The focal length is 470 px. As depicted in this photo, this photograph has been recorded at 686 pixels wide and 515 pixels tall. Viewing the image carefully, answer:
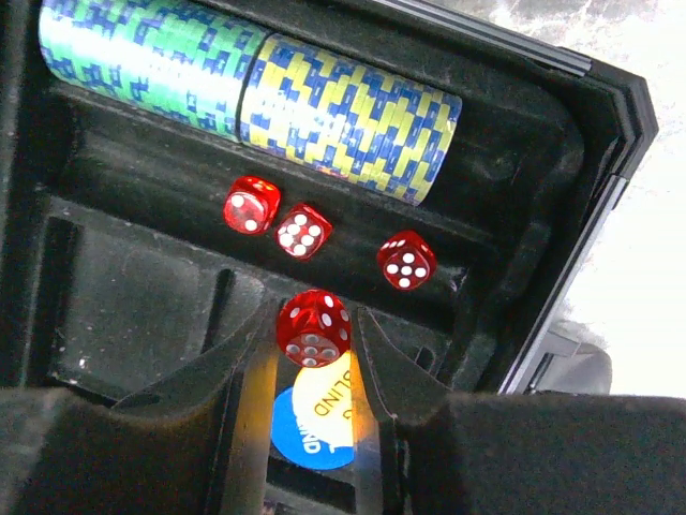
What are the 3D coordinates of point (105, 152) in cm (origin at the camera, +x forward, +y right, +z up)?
(19.3, -10.1, 4.4)

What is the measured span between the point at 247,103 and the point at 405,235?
0.253 ft

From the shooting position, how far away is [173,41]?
14.5 centimetres

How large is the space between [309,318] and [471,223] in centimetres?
7.4

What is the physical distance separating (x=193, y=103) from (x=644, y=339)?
0.696 feet

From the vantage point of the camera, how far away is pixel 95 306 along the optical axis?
0.217 metres

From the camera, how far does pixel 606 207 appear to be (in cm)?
14.3

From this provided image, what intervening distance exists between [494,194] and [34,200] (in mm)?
182

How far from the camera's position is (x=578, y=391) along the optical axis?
187 mm

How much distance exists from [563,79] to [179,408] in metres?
0.136

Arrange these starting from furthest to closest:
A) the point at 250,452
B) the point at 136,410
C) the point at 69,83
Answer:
the point at 69,83
the point at 250,452
the point at 136,410

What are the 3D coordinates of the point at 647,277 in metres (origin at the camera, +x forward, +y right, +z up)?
(0.202, 0.131, -0.008)

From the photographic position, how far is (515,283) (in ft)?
0.534

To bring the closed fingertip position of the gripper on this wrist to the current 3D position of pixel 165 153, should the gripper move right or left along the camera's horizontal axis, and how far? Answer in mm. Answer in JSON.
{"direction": "left", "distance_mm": 63}

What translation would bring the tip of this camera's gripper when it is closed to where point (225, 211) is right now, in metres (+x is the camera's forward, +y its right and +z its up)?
(0.031, -0.037, 0.036)

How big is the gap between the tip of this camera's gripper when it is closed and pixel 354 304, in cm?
3.9

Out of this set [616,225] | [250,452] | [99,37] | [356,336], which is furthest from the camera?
[616,225]

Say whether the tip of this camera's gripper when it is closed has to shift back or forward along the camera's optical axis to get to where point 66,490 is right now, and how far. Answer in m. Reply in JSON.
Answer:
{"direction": "back", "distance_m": 0.113}

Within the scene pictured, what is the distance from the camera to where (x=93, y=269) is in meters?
0.211

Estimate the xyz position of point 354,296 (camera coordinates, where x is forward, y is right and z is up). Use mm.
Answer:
(190, 4, -16)

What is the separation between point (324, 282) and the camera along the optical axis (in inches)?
7.50

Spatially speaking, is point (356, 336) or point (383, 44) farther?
point (383, 44)

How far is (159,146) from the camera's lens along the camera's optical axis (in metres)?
0.185

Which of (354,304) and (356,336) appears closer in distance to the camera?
(356,336)

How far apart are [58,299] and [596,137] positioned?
231 millimetres

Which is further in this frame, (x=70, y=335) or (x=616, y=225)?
(x=70, y=335)

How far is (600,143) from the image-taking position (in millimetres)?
144
